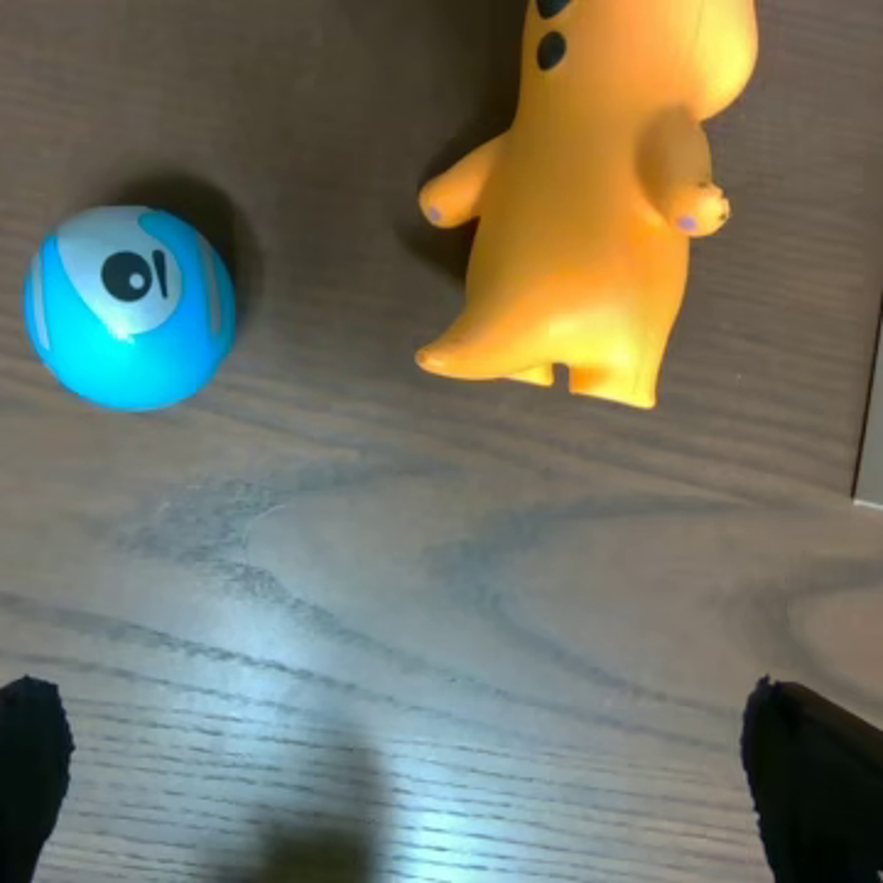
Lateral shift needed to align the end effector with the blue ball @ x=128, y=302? left 3 inches
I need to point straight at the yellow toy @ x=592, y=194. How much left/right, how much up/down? right 2 inches; up 2 inches
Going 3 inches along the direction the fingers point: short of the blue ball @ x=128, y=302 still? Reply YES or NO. YES
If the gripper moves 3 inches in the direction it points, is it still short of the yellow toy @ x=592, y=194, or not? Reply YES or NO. YES
